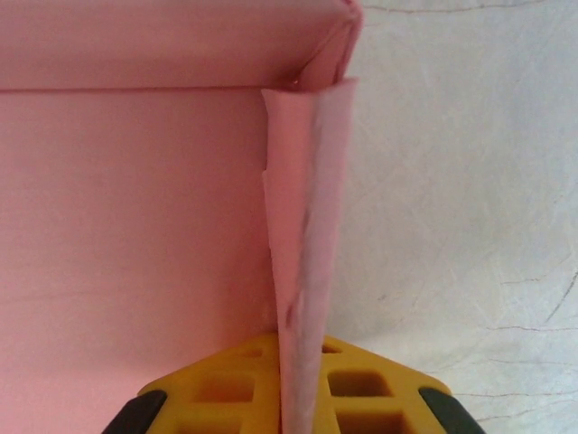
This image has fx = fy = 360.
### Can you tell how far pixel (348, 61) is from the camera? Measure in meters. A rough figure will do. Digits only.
0.07

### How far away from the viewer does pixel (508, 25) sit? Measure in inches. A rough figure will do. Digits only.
3

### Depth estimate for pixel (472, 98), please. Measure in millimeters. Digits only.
80

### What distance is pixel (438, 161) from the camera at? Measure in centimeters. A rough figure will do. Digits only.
8

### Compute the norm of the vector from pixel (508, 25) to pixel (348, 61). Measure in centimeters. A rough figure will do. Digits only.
4

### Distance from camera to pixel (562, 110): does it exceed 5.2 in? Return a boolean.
False

